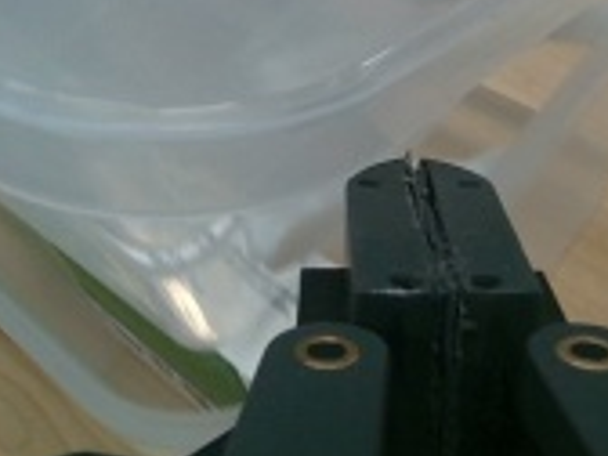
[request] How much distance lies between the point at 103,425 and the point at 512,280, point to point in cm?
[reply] 19.1 cm.
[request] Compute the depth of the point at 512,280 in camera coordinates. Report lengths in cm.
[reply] 8.3 cm.
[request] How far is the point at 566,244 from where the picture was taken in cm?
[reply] 25.3 cm.
